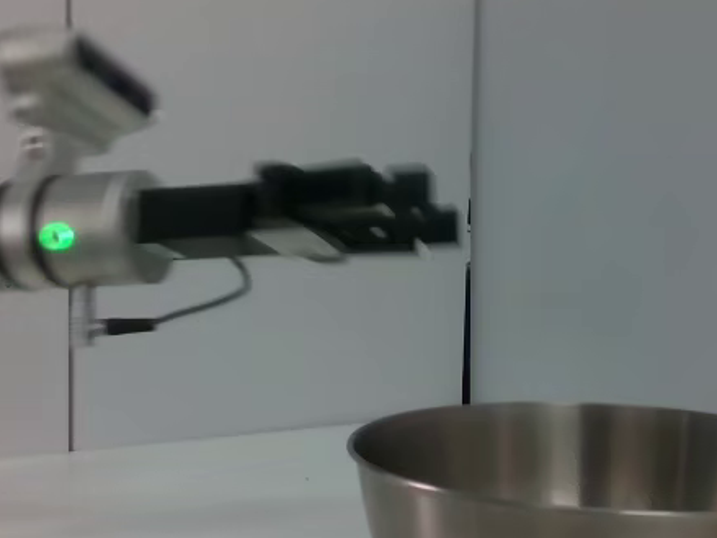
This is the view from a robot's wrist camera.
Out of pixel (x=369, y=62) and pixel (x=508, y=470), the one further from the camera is pixel (x=369, y=62).
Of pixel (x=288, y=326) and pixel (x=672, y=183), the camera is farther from pixel (x=288, y=326).
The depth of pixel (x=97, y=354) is 84.4 cm.
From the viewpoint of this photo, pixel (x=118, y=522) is 62.3 cm away.
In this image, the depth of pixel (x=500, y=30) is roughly 98.1 cm.
